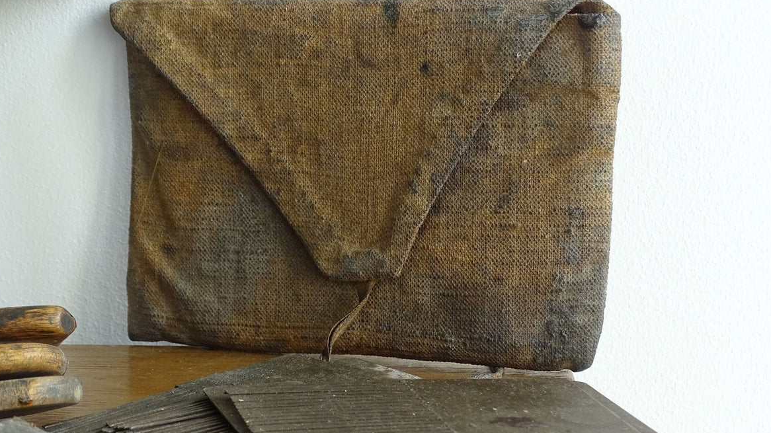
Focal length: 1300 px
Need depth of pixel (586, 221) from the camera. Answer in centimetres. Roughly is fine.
around 54 centimetres
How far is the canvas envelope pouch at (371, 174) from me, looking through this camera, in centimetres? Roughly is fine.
around 55 centimetres
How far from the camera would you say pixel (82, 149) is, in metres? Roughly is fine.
around 0.60 metres
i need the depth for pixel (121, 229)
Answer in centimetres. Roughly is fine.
around 60 centimetres
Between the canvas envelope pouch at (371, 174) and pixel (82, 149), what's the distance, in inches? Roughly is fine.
around 6 inches
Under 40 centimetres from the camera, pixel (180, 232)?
no
